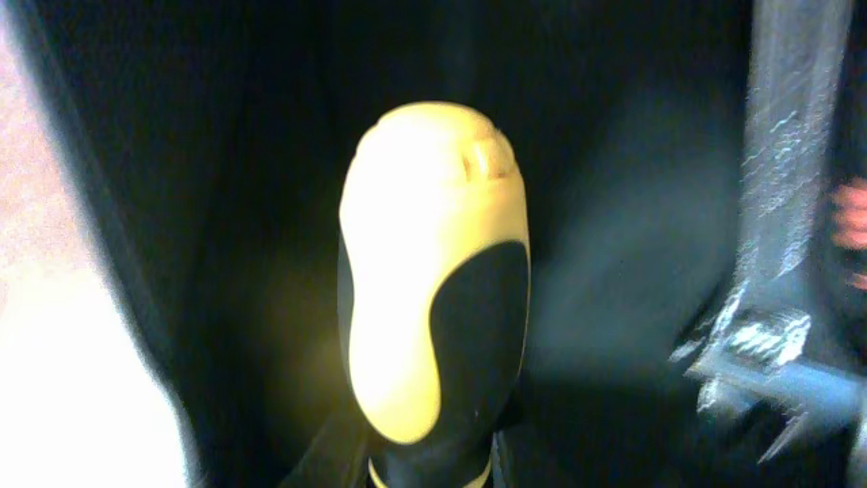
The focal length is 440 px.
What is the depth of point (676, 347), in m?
0.129
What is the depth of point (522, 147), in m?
0.119
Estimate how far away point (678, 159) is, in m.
0.114
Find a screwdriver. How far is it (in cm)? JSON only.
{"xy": [435, 241], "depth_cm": 6.0}
